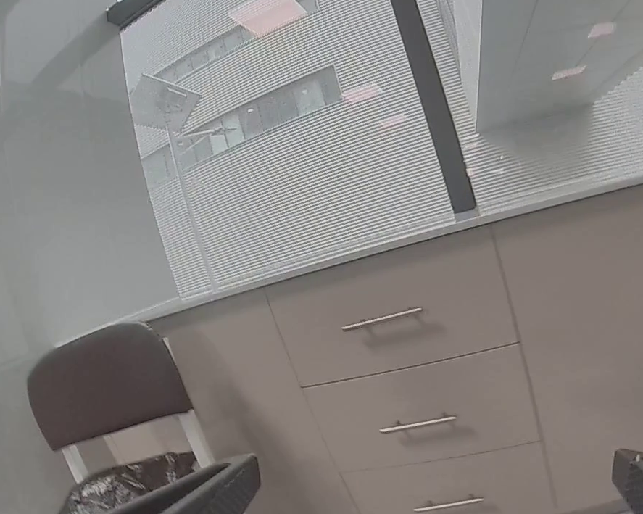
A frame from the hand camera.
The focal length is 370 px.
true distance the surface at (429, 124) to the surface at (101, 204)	118 cm
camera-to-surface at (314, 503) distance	83 cm
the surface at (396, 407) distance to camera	69 cm
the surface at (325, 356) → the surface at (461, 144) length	68 cm
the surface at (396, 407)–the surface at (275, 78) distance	105 cm
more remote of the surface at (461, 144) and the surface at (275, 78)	The surface at (275, 78)
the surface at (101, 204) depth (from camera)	135 cm
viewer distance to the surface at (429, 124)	98 cm
